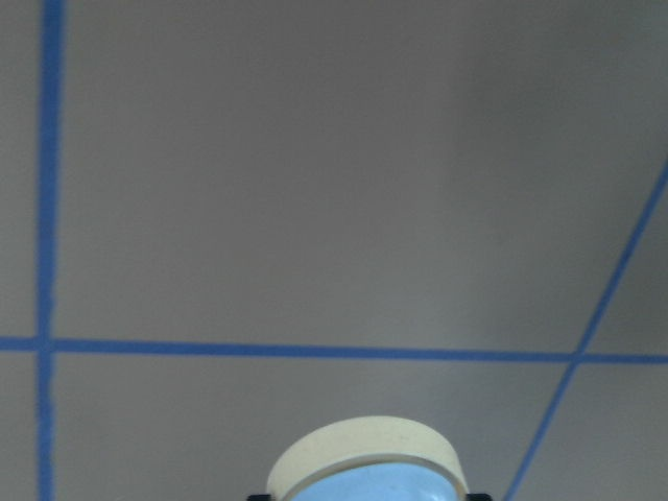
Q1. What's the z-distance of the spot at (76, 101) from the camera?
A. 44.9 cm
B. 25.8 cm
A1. B.

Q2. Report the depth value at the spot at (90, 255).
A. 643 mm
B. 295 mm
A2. B.

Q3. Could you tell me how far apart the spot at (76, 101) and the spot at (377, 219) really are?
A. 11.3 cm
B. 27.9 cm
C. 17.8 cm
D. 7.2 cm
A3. C.

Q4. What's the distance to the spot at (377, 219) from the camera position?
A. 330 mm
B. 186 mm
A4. A.

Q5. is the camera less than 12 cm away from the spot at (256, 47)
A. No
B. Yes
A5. A.

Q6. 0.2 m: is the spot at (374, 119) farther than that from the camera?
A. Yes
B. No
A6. A.

